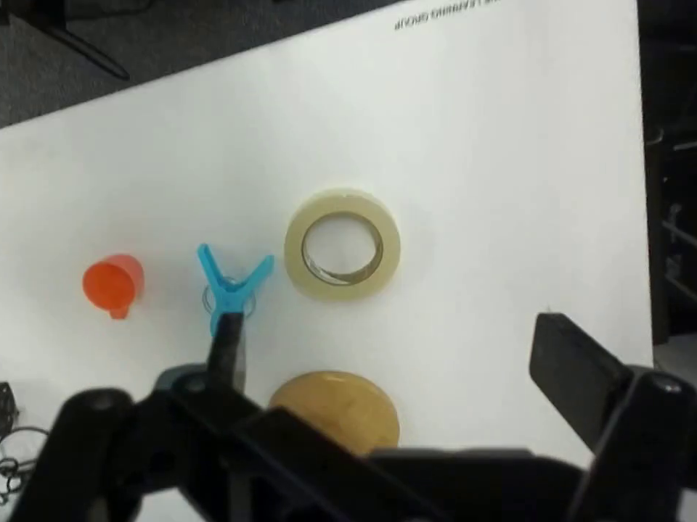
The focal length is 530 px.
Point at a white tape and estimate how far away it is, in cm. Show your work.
Location: (295, 250)
Edges: (284, 245), (401, 245)
Size in the image = 401 - 284 = 117 px
Actual size ≈ 11.7 cm
Depth = focal length · actual size / size in the image = 530 · 11.7 / 117 = 53.0 cm
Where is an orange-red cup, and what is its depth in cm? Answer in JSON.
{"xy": [112, 283], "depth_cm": 55.5}
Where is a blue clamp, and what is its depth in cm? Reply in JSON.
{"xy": [231, 293], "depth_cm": 56.7}
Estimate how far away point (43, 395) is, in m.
0.68
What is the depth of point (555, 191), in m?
0.51
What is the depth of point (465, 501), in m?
0.09
